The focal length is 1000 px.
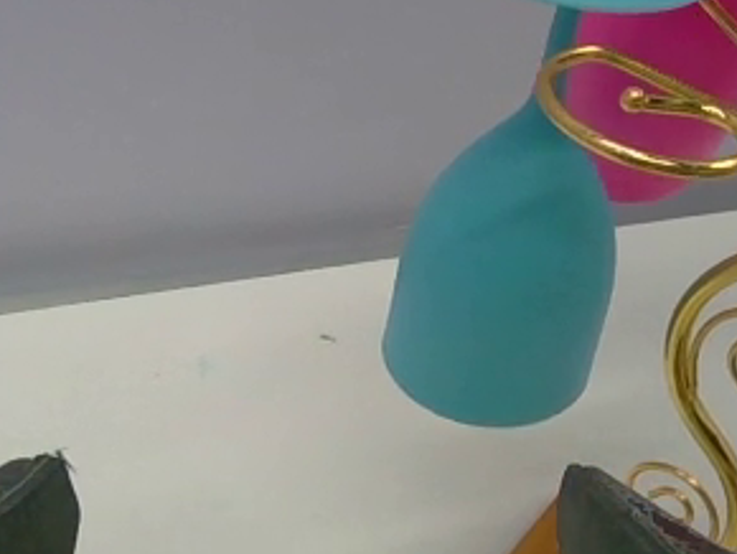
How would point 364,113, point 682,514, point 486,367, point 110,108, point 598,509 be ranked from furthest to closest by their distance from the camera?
point 364,113
point 110,108
point 682,514
point 486,367
point 598,509

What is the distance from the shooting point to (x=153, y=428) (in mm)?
580

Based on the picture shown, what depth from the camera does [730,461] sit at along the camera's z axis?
0.368 meters

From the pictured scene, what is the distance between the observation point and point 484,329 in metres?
0.351

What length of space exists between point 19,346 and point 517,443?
31.8 cm

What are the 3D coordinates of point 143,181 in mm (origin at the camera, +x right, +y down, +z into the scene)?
(-152, -63, 674)

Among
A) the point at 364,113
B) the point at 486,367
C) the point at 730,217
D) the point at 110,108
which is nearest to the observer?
the point at 486,367

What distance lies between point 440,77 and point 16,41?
0.281 meters

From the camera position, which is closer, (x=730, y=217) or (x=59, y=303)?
(x=59, y=303)

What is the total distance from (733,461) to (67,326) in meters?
0.432

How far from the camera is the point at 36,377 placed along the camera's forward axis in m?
0.604

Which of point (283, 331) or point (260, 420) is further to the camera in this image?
point (283, 331)

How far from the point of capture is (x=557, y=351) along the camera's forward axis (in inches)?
14.26

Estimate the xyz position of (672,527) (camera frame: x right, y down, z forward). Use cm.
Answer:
(3.5, 2.9, 11.5)

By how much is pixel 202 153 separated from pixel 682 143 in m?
0.396

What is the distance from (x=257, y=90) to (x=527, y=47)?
19.3 cm

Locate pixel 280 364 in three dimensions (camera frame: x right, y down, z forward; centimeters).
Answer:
(-5.7, 5.7, 63.8)

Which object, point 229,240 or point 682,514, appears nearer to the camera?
point 682,514

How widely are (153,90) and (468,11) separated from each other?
0.213 metres

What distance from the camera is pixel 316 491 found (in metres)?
0.558

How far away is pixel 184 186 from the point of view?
687 millimetres

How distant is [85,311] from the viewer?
65.7 centimetres

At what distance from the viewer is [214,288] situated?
0.690m
